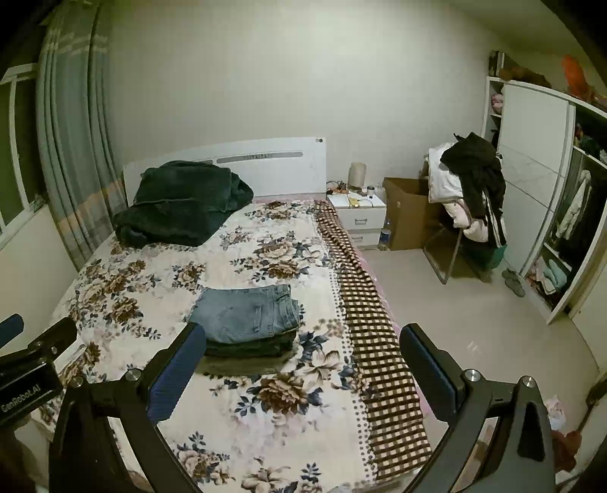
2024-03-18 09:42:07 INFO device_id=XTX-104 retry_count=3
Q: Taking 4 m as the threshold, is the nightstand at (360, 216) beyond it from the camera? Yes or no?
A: no
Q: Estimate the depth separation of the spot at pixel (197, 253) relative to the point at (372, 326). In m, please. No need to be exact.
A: 0.4 m.
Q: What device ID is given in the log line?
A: XTX-104
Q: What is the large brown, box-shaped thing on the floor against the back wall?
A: It is a cardboard box.
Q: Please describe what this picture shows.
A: A bedroom seen past dark robot grippers, with folded clothes and a bundled dark green item on a made bed, a bedside cabinet, a chair piled with clothes and an open wardrobe.
